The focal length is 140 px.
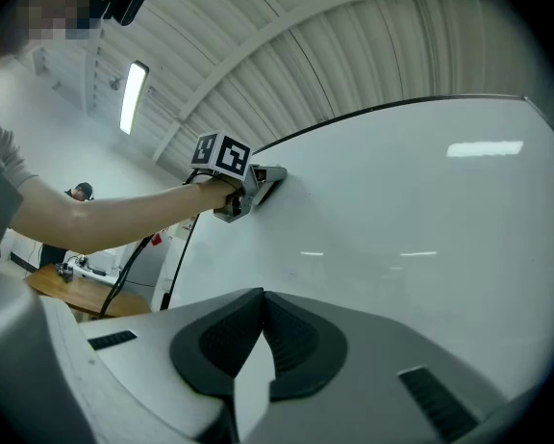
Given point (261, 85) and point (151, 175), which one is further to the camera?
point (151, 175)

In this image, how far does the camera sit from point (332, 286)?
19.1 cm

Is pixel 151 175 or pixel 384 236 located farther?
pixel 151 175

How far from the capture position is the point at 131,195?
1700mm

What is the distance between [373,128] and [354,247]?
261mm

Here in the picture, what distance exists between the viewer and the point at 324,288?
19.5 centimetres

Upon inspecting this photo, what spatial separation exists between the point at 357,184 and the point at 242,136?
6.104 feet

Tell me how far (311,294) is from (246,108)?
1777 mm

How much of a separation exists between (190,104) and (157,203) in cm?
169.3

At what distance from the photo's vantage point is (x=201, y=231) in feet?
1.49

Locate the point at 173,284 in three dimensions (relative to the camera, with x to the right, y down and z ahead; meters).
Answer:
(-0.364, 0.227, 0.423)

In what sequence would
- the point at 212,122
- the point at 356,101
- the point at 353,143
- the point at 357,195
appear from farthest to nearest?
the point at 212,122 → the point at 356,101 → the point at 353,143 → the point at 357,195

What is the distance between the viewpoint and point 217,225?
0.41m

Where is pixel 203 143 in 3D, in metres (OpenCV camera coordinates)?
(-0.119, -0.130, 0.203)

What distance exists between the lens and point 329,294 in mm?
188

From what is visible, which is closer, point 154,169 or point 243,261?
point 243,261

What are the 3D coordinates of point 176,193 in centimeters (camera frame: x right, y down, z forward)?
(-16.1, -4.6, 20.0)

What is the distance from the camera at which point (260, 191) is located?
12.56 inches

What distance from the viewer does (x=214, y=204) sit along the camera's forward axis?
0.25 m

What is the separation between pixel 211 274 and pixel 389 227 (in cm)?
38.1

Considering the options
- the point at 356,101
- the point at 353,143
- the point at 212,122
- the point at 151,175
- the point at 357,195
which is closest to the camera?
the point at 357,195

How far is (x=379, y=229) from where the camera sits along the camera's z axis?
186 millimetres

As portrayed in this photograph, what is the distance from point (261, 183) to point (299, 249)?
0.536 feet
